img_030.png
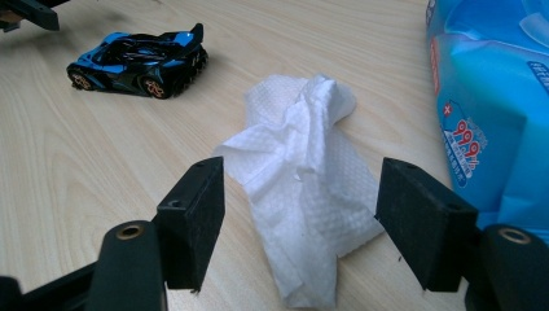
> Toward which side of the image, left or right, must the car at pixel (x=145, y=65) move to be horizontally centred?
right
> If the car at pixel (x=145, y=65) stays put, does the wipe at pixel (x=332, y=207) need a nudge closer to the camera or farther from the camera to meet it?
farther
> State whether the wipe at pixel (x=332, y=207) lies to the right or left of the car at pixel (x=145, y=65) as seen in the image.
right
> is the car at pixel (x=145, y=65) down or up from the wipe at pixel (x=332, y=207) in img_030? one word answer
up
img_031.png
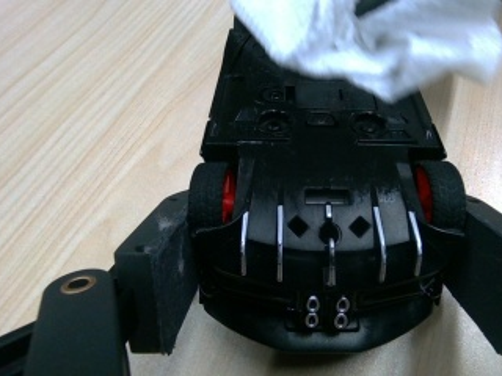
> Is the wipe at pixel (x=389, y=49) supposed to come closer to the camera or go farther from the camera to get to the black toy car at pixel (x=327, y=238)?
closer
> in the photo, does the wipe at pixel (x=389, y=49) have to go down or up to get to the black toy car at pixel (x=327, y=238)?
down
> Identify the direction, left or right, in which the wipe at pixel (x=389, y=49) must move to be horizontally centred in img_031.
left
